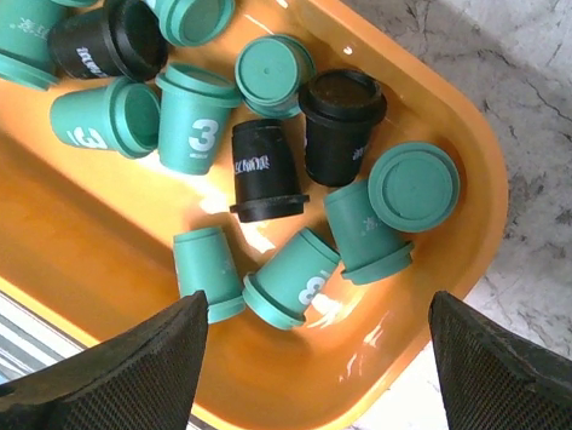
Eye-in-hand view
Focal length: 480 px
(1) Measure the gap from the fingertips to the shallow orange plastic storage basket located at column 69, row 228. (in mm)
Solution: roughly 155mm
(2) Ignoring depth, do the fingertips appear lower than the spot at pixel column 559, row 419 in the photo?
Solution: no
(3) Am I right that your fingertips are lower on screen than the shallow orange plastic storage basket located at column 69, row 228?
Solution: yes
